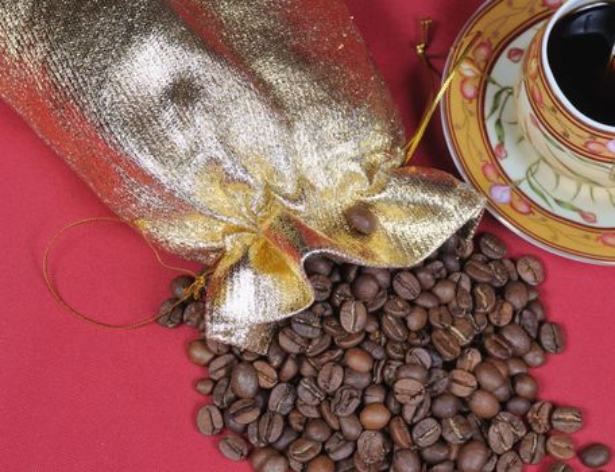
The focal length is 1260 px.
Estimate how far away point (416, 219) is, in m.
0.409
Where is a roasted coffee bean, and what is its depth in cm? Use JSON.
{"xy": [244, 380], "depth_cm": 42.3}
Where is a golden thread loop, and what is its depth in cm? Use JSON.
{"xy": [120, 327], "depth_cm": 44.6}
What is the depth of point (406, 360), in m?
0.424
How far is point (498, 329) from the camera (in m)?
0.435
